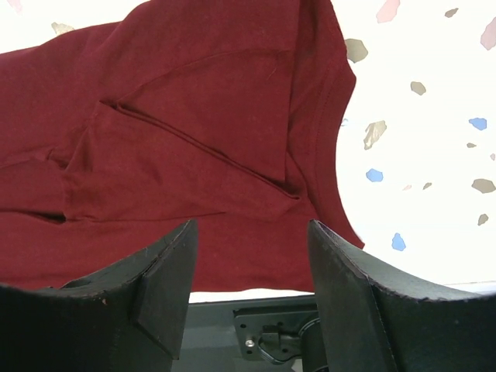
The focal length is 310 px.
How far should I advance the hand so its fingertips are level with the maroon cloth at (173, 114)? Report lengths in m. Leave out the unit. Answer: 0.122
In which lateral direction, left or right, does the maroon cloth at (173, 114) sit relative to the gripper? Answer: left
